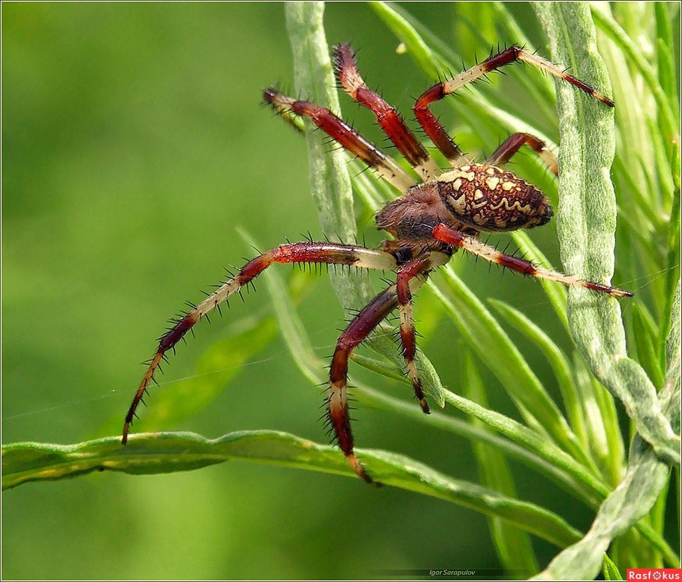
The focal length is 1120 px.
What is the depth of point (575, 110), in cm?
4.5
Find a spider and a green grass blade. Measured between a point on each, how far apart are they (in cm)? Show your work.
Spider: at (405, 218), depth ≈ 6.6 cm
Green grass blade: at (264, 451), depth ≈ 4.7 cm
Difference in the image plane ≈ 1.3 cm
Depth difference = 6.6 - 4.7 = 1.9 cm
Distance = √(difference in the image plane² + depth difference²) = √(1.3² + 1.9²) = 2.3 cm
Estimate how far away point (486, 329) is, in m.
0.05
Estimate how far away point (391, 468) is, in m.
0.05
